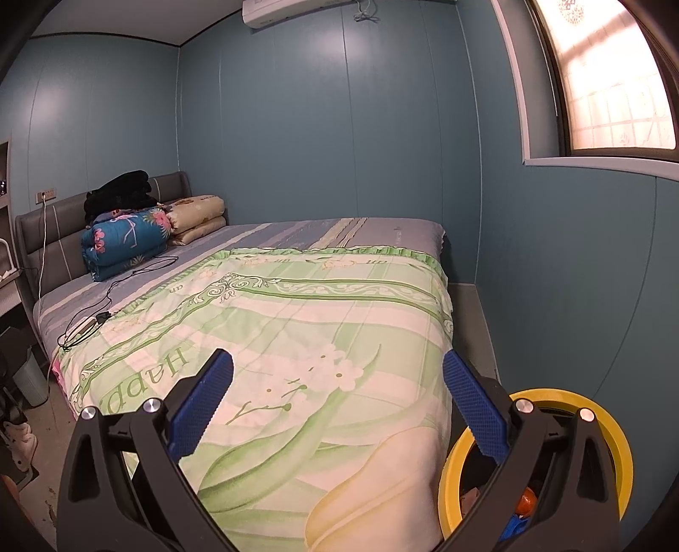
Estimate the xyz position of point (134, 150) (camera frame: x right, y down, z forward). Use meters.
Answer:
(-1.873, -1.142, 1.625)

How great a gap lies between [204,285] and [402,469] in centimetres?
81.0

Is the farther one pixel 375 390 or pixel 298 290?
pixel 298 290

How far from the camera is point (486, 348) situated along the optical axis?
108.7 cm

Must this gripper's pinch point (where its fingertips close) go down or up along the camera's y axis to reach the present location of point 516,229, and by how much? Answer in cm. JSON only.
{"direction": "up", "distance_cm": 22.2}

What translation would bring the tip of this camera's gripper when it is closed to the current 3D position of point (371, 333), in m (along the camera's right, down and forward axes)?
(0.057, 0.068, 0.339)

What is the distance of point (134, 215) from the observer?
1.262 meters

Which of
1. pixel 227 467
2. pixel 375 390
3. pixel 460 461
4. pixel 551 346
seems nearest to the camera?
pixel 460 461

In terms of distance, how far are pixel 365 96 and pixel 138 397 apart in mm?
1899

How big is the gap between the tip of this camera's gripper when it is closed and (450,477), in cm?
20.3

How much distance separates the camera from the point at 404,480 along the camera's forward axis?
0.715ft

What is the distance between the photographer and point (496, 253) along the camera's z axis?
3.832ft

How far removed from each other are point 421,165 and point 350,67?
0.874 metres

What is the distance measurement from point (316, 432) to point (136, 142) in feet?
8.807

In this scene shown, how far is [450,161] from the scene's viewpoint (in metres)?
1.457

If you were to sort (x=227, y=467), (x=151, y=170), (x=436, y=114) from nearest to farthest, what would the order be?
(x=227, y=467), (x=436, y=114), (x=151, y=170)

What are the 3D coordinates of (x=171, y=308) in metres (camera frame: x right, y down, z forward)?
(-0.505, 0.099, 0.665)

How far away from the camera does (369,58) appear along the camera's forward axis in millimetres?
1322

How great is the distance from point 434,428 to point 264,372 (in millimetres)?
286

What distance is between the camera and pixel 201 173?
2.106m

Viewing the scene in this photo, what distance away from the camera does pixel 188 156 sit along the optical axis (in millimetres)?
2087

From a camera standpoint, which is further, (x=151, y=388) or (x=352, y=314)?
(x=352, y=314)

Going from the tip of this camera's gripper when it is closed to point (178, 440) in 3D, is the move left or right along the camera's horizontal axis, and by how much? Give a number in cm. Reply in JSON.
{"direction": "left", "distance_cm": 5.1}

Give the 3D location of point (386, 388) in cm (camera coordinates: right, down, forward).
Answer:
(6.6, 16.0, 34.2)

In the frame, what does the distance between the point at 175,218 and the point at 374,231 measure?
1380 millimetres

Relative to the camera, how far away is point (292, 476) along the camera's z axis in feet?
0.739

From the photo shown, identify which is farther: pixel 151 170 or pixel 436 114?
pixel 151 170
